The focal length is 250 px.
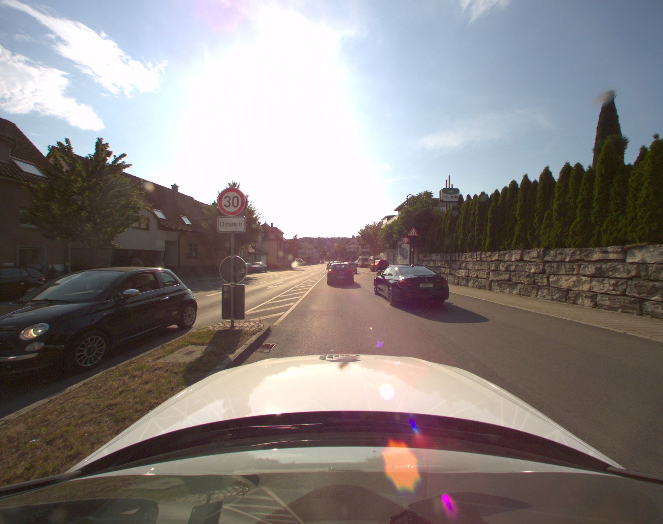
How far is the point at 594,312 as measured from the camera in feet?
21.7

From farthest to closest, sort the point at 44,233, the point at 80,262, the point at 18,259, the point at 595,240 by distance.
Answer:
1. the point at 80,262
2. the point at 44,233
3. the point at 18,259
4. the point at 595,240

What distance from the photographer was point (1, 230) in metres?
13.1

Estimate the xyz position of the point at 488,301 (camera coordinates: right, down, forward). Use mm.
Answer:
(5463, 1437, 8894)

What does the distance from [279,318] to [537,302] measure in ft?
27.6

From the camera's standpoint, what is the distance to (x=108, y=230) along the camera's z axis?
1589 centimetres

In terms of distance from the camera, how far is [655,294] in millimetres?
6115

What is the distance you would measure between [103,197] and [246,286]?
353 inches

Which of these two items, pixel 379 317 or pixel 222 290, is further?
pixel 222 290

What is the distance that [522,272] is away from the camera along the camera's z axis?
1008cm

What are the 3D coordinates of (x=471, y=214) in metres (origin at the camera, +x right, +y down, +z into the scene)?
(7.96, -2.70, 14.63)

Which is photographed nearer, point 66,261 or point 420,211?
point 66,261

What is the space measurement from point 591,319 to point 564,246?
13.7ft

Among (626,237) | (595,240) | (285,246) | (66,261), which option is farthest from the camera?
(285,246)

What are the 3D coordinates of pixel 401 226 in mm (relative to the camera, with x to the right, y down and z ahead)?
(6225, -3169, 23675)

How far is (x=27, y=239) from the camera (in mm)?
14076

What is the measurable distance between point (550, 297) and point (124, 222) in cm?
2293

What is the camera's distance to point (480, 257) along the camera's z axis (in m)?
13.0

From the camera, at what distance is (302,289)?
45.6ft

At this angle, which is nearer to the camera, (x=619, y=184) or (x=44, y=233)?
(x=619, y=184)

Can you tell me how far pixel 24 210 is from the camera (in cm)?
1414

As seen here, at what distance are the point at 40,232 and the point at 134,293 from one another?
57.5ft

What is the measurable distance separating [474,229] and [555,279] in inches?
235
